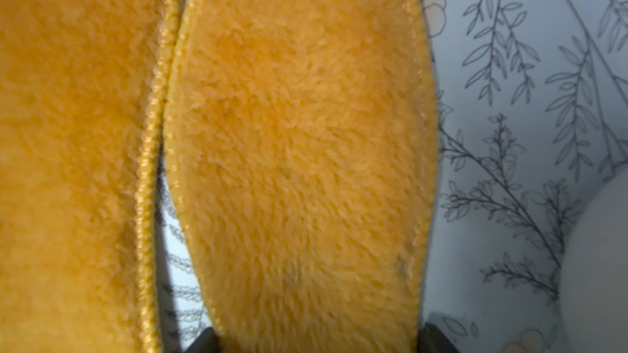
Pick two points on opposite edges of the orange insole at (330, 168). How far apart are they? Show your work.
Actual size ~ 8.3 cm
Endpoints: (167, 168), (436, 168)
Size in the image = 436 - 167 = 269 px
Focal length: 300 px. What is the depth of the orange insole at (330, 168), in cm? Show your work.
Depth = focal length * actual size / size in the image = 300 * 8.3 / 269 = 9.3 cm
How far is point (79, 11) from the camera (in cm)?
8.8
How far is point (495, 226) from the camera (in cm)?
9.6
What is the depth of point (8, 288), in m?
0.090
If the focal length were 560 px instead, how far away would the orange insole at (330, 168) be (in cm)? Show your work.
Depth = focal length * actual size / size in the image = 560 * 8.3 / 269 = 17.3 cm
